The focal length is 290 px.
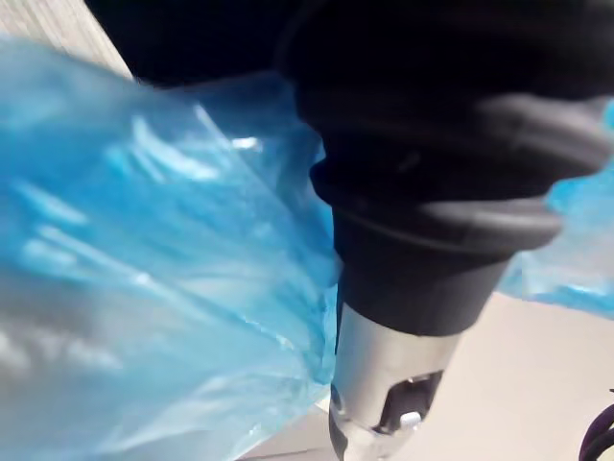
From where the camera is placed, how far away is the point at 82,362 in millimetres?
126

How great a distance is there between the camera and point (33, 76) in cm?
11.3

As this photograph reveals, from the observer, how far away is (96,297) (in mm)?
121

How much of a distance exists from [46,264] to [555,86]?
17.2 cm

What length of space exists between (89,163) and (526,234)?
0.482ft

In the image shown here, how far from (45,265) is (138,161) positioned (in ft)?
0.191

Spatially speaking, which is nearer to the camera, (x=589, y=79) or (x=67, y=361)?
(x=589, y=79)

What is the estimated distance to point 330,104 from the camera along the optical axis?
0.249 feet

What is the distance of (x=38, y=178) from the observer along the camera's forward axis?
0.112 meters

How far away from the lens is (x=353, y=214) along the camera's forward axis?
0.260 ft

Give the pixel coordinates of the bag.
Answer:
[144, 269]

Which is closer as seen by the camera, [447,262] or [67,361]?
[447,262]

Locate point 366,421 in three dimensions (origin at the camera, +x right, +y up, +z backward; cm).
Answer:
(2.3, -7.9, -12.5)

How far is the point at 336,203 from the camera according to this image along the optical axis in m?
0.082

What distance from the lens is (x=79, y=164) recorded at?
0.112 m

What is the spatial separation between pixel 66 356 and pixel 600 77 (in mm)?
199

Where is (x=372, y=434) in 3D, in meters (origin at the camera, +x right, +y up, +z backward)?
(0.027, -0.091, -0.133)

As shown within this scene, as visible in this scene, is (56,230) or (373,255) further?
(56,230)
